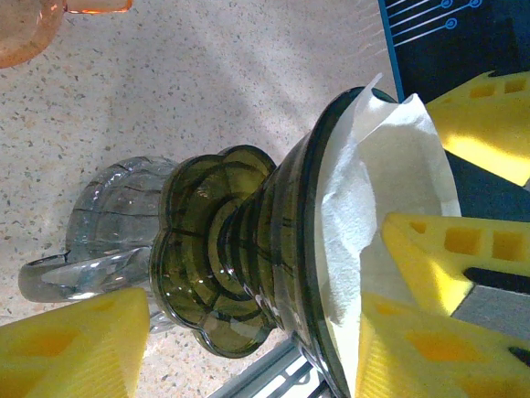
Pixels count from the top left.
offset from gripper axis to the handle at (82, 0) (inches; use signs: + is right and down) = [-3.7, -2.8]
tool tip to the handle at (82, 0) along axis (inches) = 6.3
